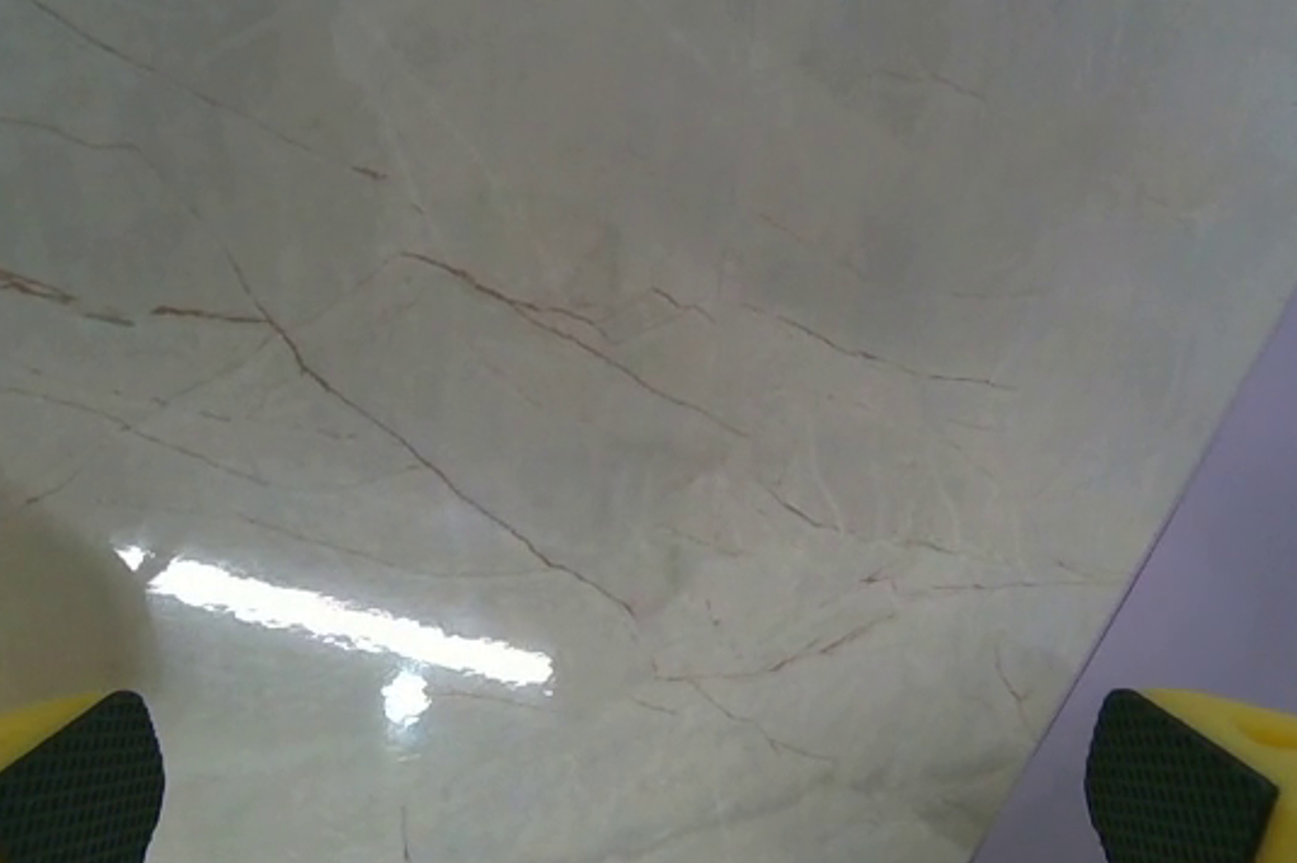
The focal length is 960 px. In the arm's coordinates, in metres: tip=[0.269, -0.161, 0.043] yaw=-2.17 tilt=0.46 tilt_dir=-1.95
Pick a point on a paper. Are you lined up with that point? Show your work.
Paper: pixel (1281, 599)
Going straight down, the gripper lands at: (522, 603)
Gap right in the image ~ 0.158 m
Gap up in the image ~ -0.043 m
Image right, in the arm's axes = (cos(yaw), sin(yaw)) = (cos(-2.17), sin(-2.17)) = (-0.564, -0.826)
Image up, in the arm's axes = (-sin(yaw), cos(yaw)) = (0.826, -0.564)
Move = gap right * image right + gap up * image up = 0.158 * (-0.564, -0.826) + (-0.043) * (0.826, -0.564) = (-0.125, -0.106) m
New position = tip + move = (0.269, -0.161) + (-0.125, -0.106) = (0.144, -0.267) m
Distance to move = sqrt((-0.125)**2 + (-0.106)**2) = 0.164 m
Lined up (within 0.02 m)? 0.164 >= 0.02, so no
